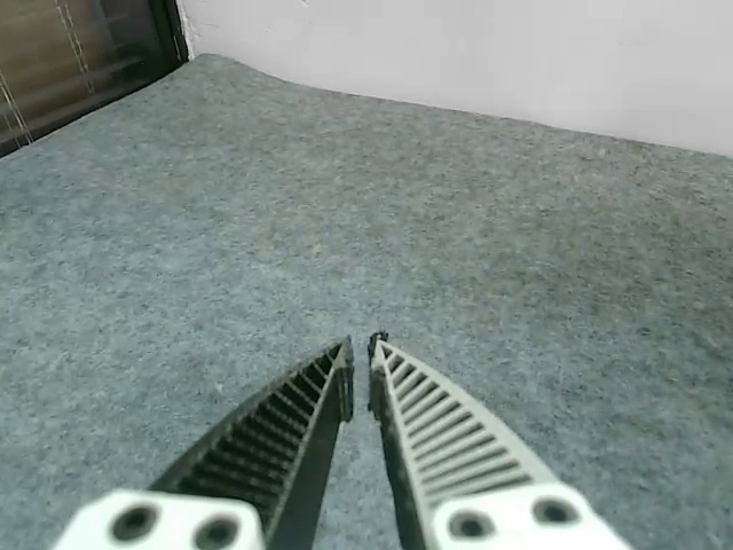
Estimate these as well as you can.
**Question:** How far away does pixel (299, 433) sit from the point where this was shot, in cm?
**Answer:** 10.0 centimetres

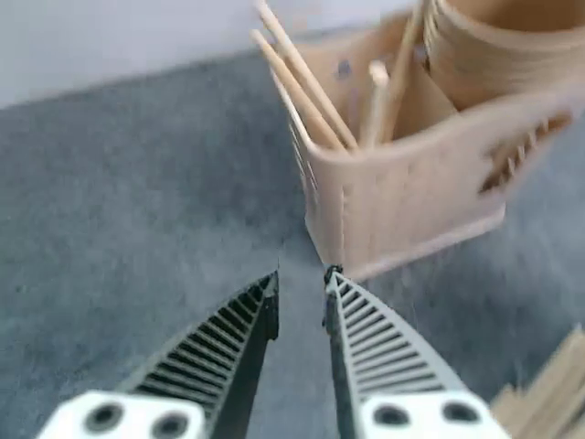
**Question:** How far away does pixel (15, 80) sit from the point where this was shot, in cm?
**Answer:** 42.2 centimetres

